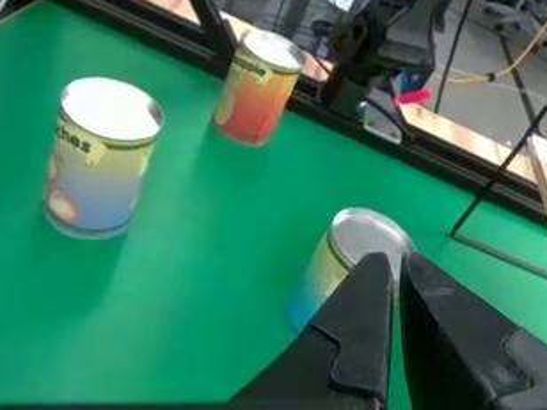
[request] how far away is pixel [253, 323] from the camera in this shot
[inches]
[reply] Looks like 17.6 inches.
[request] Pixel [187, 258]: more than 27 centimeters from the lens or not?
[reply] yes
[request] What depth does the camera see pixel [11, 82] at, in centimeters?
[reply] That's 56.5 centimeters.
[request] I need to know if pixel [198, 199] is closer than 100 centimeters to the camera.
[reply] yes
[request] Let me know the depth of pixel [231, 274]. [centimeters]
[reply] 47.8 centimeters, roughly.
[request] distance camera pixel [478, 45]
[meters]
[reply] About 4.063 meters.
